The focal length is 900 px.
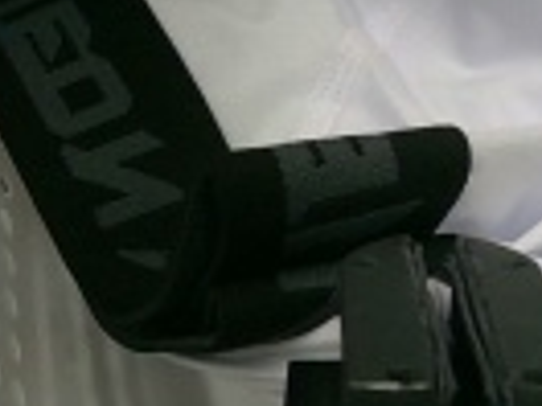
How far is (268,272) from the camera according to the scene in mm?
120

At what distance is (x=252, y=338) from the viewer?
0.122m

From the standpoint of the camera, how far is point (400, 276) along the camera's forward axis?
0.324ft

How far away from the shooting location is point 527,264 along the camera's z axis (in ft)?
0.330

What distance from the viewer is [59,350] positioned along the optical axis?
10.42 inches

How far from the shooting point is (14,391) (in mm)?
236

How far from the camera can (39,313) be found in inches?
10.62

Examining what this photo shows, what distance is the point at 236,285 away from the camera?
11.9 cm
